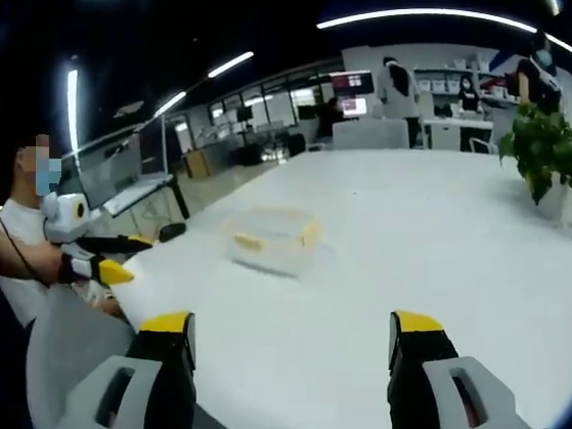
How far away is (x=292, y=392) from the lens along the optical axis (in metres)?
0.18

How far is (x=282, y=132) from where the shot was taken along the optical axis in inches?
203.29

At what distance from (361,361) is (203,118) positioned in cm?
639.2

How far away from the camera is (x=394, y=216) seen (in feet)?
1.46

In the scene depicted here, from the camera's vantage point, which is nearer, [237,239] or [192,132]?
[237,239]

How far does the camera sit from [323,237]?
17.36 inches

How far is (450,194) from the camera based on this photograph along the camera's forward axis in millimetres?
469

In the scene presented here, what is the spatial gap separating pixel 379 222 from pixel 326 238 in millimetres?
122

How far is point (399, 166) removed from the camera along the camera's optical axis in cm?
75.1

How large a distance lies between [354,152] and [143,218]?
116.4 cm

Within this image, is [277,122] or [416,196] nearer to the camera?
[416,196]

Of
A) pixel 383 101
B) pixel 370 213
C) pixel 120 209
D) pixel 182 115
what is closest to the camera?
pixel 370 213

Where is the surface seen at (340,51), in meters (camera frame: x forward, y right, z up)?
(4.152, 1.330, 4.040)

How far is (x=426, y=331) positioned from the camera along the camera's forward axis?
0.07m

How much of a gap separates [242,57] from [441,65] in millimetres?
4606

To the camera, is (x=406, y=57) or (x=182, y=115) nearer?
(x=406, y=57)

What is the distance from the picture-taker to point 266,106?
5311mm

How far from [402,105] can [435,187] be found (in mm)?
2025

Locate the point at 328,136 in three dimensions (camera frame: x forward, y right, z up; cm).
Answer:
(277.3, 58.1, 105.5)

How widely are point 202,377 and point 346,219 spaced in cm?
42.0

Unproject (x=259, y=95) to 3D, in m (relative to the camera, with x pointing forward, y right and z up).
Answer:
(5.203, -0.727, 3.199)

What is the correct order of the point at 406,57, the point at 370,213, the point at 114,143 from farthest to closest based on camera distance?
the point at 114,143, the point at 406,57, the point at 370,213

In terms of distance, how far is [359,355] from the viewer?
20.2cm
